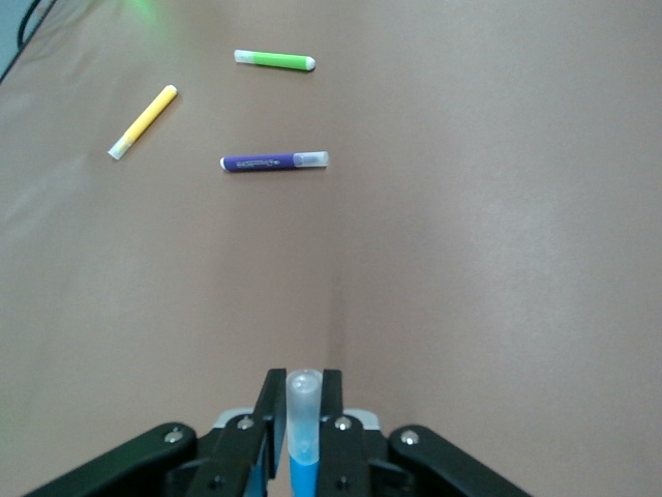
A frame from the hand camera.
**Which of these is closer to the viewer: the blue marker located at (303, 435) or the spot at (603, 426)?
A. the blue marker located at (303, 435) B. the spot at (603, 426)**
A

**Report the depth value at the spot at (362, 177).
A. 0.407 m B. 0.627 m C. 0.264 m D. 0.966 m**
A

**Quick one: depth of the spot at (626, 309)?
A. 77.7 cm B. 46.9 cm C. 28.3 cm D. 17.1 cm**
C

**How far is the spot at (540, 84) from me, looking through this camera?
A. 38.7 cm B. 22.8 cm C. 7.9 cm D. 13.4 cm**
A

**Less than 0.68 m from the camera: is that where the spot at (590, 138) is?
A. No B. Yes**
B

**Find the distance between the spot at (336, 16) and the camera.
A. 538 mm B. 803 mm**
A

